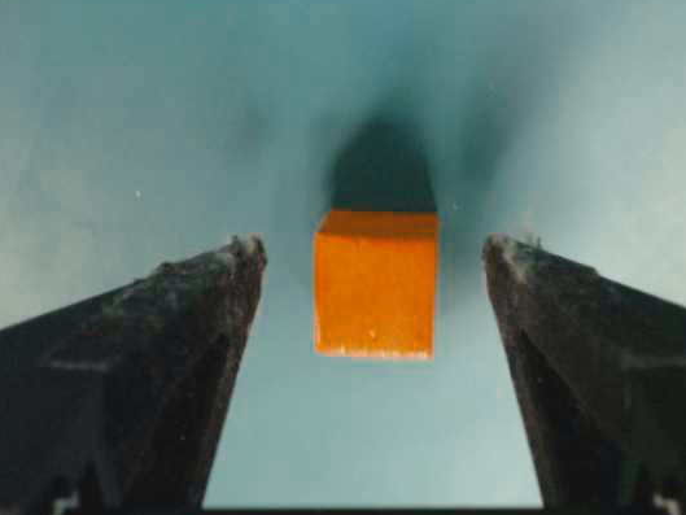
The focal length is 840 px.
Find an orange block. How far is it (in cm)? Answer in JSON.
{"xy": [376, 257], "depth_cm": 16.6}
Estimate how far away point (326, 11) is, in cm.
18.0
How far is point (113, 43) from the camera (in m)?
0.184
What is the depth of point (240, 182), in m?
0.189
